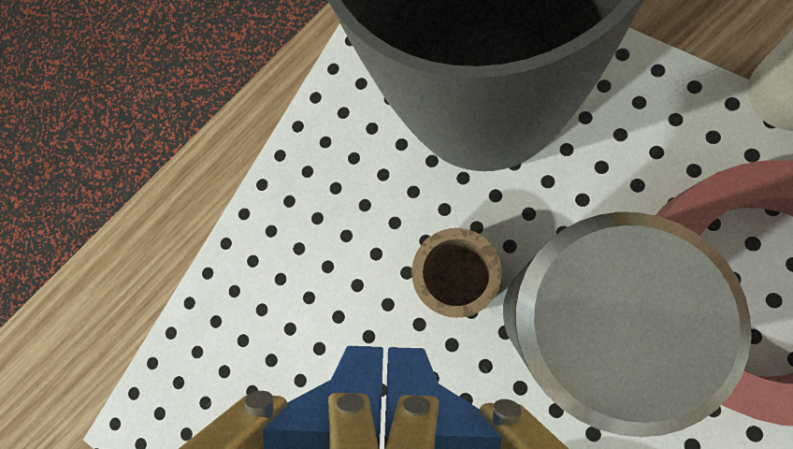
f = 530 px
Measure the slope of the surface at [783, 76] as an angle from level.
approx. 87°
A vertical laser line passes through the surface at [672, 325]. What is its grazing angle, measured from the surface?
approx. 90°
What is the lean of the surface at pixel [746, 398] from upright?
approx. 90°
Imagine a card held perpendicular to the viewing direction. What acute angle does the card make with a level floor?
approx. 13°
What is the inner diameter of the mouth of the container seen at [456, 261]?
approx. 3 cm
